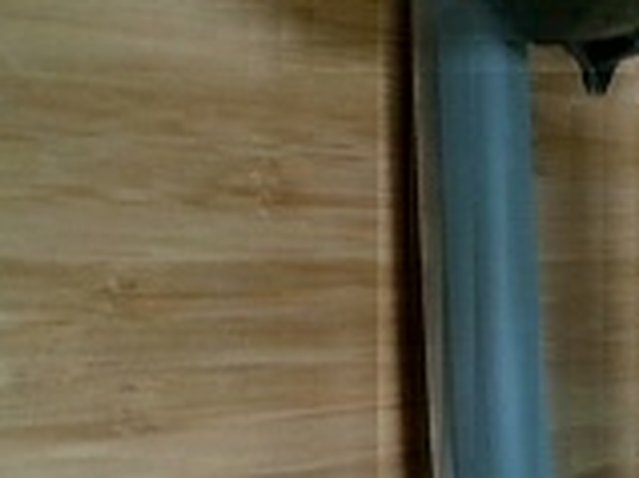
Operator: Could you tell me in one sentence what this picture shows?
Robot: It is a blurry close-up of a light brown, wood-grained surface with a long blue strip running down the right side and part of a dark object in the top right corner.
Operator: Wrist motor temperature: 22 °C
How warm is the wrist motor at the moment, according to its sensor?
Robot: The wrist motor is at 22 °C.
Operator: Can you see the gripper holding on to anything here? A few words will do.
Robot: Nothing visibly held
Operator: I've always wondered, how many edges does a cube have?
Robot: A cube has 12 edges.
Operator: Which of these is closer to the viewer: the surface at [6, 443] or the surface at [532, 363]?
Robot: the surface at [6, 443]
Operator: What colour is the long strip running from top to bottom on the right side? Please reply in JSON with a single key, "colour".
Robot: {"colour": "blue"}
